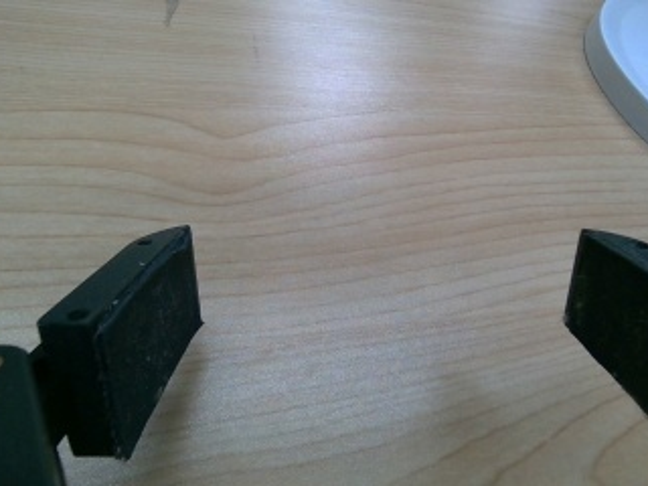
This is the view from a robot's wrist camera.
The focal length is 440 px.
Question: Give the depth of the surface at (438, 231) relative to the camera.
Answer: 0.139 m

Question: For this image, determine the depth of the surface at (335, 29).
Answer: 0.197 m

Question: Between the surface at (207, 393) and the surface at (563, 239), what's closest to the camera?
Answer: the surface at (207, 393)

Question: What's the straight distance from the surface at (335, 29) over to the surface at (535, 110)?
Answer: 0.096 m

